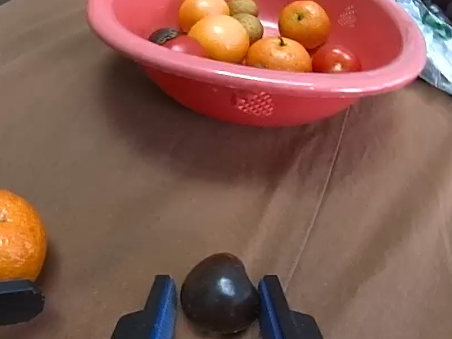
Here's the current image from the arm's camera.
Operator: Horizontal direction for moving the red tomato located at (327, 57) to the red colander bowl located at (134, 1)? (left/right)
Robot: Left.
Operator: Which direction, right or left, gets the dark round fruit located at (218, 296) over to the red tomato located at (327, 57)?
Robot: Right.
Operator: To put the dark round fruit located at (218, 296) at the red tomato located at (327, 57), which way in the frame must it move? Answer with up or down.
Robot: Up.
